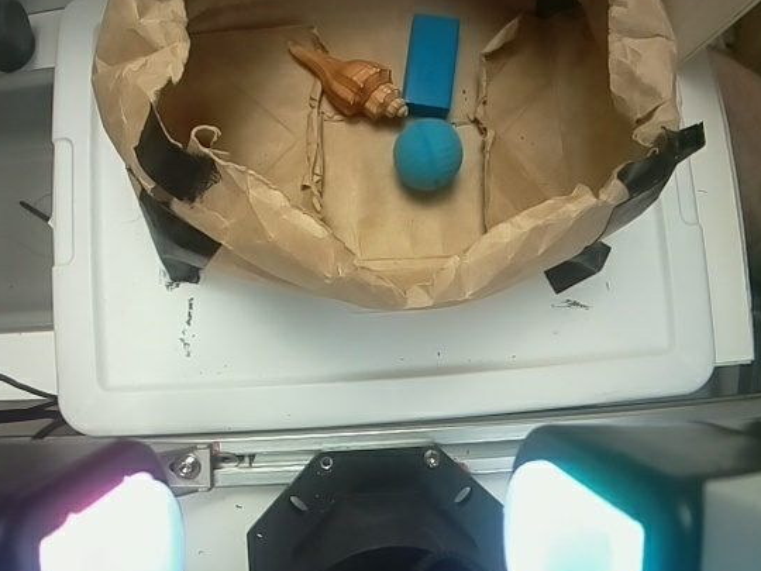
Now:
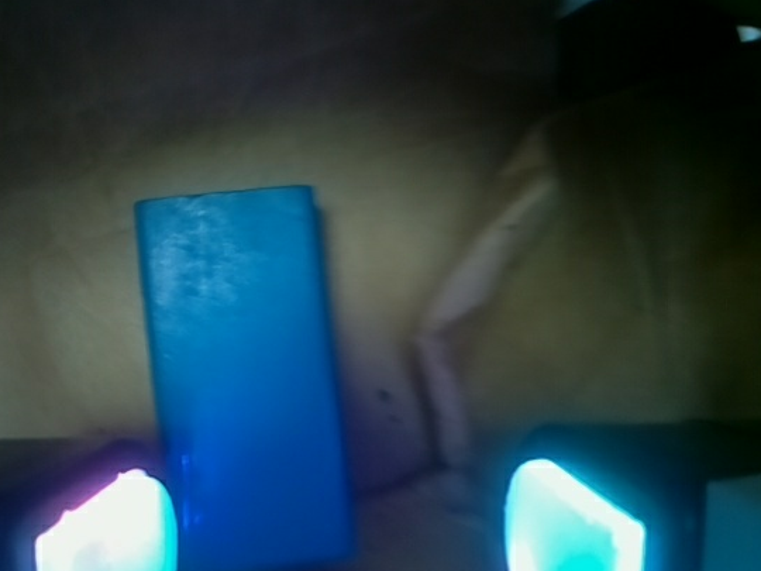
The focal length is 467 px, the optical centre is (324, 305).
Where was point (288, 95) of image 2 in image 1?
[455, 3]
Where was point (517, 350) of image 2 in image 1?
[507, 84]
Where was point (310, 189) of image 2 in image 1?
[458, 22]
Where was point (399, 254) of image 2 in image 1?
[477, 51]
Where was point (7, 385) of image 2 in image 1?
[359, 55]
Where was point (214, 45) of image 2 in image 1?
out of view
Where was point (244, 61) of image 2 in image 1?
out of view
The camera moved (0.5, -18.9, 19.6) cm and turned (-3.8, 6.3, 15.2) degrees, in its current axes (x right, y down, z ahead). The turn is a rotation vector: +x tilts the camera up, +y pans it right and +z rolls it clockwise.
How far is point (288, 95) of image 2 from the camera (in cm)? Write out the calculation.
Match in image 1: (455, 3)
Lens distortion: too large to triangulate
Depth ~ 8.8 cm
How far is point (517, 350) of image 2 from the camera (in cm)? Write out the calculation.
Match in image 1: (507, 84)
Lens distortion: small
Without the rotation = (507, 84) rotated by (3.8, -6.3, -15.2) degrees = (388, 18)
Disparity in y = 18 - 350 = -332 px
Pixels from centre = 18 - 305 = -287 px
Depth = (focal length * move down - pixels from centre * move ahead) / disparity = (467 * (-18.9) - (-287) * 19.6) / (-332) = (-8826.3 - (-5625.2)) / (-332) = -3201.1 / (-332) = 9.6 cm
